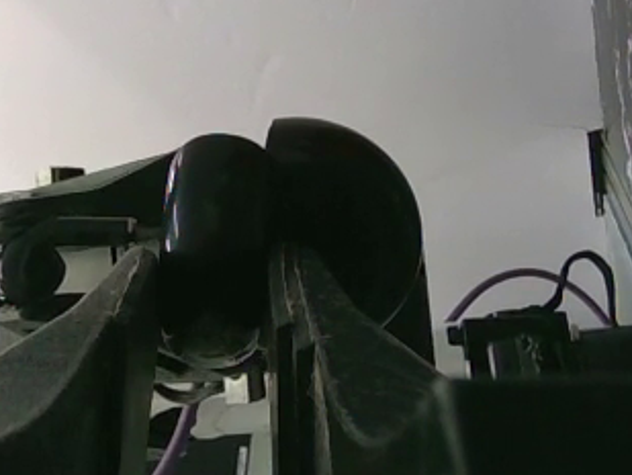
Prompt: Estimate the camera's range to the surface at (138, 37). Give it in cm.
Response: 80.2

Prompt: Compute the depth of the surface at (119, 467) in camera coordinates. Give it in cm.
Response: 10.7

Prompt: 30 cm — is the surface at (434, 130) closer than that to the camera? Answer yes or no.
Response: no

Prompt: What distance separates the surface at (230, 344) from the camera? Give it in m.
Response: 0.145

